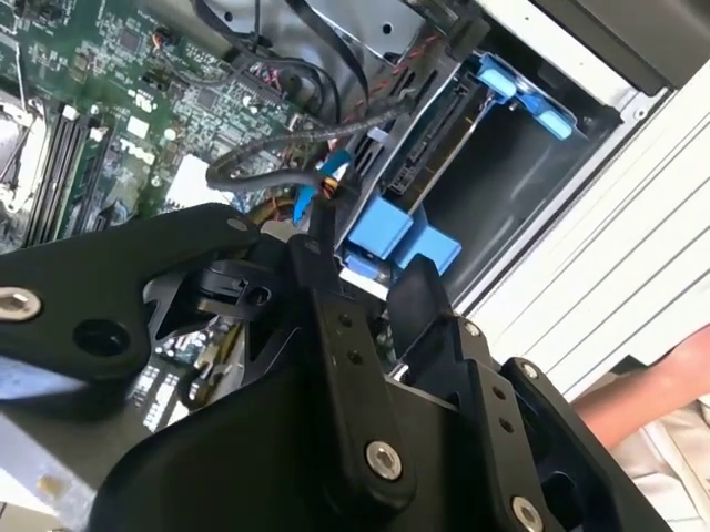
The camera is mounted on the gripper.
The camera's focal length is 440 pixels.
> the depth at the spot at (585, 408)?
a: 414 mm
b: 268 mm
c: 639 mm
d: 174 mm
c: 639 mm
> At what distance from the camera does the spot at (535, 494) appear?
a: 262 mm
b: 74 mm
c: 139 mm
b: 74 mm
> Looking at this photo, is the spot at (591, 203) farther from the camera than the spot at (468, 295)?
a: Yes
b: No
a: Yes
> how far away is the spot at (464, 274) from the camera in this shot
a: 235 mm
b: 111 mm
a: 235 mm
> What is the direct line distance between the spot at (591, 203) and the spot at (535, 494)?
a: 192 mm
b: 353 mm
b: 353 mm
> How far away does the spot at (323, 323) sit from the point where this was shot?
a: 87 mm
b: 26 mm
c: 47 mm
d: 160 mm
a: 87 mm
